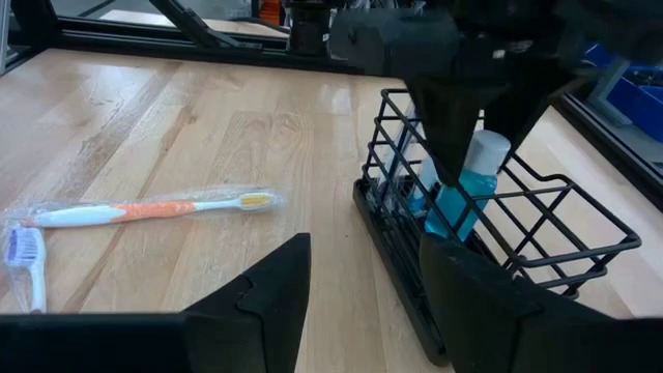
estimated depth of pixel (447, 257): 8.5 cm
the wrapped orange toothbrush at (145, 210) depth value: 25.6 cm
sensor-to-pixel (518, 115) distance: 20.0 cm
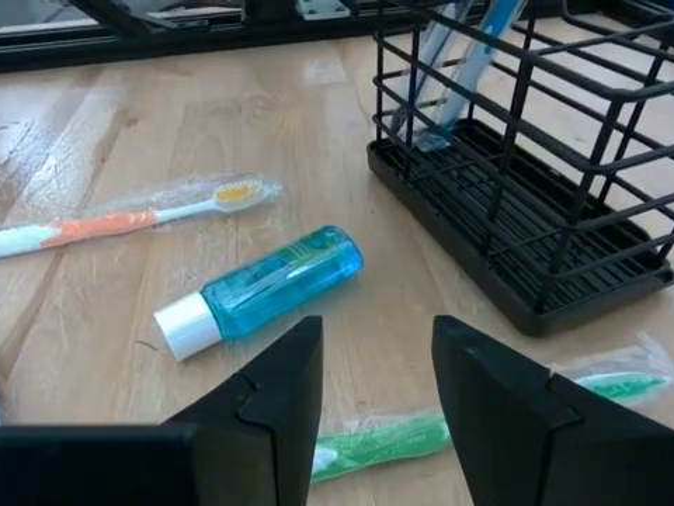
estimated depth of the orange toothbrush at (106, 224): 24.8 cm
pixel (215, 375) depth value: 17.9 cm
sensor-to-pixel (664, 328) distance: 18.6 cm
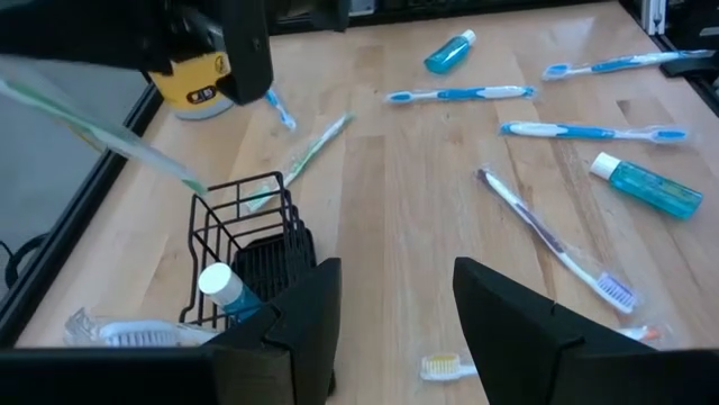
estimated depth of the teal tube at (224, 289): 23.5 cm
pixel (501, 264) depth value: 32.7 cm
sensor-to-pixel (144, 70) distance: 19.1 cm
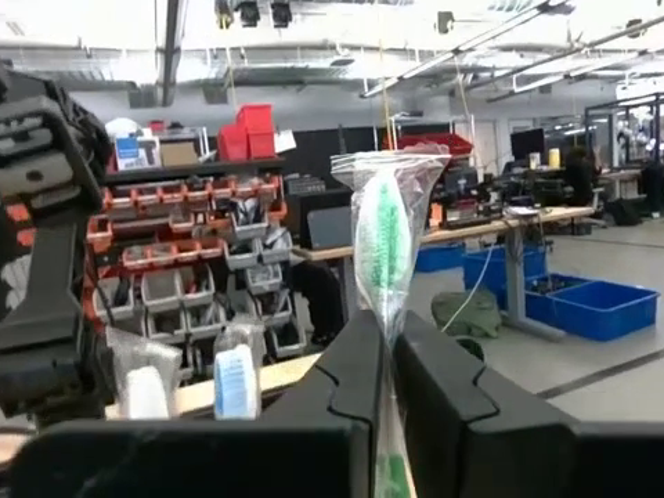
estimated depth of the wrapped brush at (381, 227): 10.4 cm
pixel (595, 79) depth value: 502.0 cm
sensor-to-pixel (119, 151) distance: 191.6 cm
